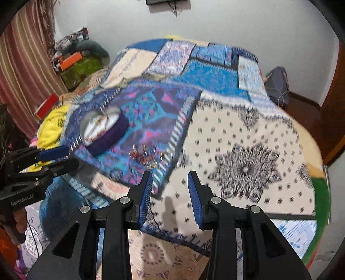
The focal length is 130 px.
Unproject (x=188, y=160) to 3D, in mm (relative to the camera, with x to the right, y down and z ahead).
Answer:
(32, 28, 208)

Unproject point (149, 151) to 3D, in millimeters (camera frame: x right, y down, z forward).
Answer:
(-31, 15, 221)

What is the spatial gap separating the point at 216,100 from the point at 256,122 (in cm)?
9.4

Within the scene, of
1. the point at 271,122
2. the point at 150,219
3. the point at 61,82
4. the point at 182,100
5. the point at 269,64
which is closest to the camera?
the point at 150,219

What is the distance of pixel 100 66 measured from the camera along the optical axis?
4.751ft

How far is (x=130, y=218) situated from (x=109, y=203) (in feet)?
0.429

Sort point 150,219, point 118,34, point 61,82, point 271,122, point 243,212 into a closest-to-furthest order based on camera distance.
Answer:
1. point 243,212
2. point 150,219
3. point 271,122
4. point 118,34
5. point 61,82

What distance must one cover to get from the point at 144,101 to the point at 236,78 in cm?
41.0

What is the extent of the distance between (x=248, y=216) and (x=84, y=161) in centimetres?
25.6

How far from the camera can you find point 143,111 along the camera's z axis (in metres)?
0.257

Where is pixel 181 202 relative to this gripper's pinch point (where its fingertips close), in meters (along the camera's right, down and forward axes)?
(0.017, 0.044, 0.037)

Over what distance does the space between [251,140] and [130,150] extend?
0.208 meters

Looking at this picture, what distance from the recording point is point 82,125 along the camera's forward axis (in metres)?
0.235

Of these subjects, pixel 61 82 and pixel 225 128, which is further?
pixel 61 82

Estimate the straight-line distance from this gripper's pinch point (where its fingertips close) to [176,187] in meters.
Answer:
0.058

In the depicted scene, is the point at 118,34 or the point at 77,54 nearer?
the point at 77,54

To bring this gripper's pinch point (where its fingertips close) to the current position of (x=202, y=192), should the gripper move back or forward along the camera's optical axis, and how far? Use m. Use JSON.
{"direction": "back", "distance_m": 0.040}

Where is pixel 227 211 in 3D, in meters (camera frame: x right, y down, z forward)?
(0.035, 0.041, 0.066)

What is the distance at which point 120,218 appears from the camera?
59 millimetres

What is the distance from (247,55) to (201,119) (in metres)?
0.583

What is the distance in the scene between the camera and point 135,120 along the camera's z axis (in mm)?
251

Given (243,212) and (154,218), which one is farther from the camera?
(154,218)

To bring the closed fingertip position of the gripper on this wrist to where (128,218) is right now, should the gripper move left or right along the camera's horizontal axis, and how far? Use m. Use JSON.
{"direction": "left", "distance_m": 0.023}

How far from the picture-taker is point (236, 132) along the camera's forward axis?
0.211 meters

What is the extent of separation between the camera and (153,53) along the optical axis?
0.573 metres

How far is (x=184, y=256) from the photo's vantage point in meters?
0.118

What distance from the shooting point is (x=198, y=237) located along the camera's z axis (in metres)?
0.124
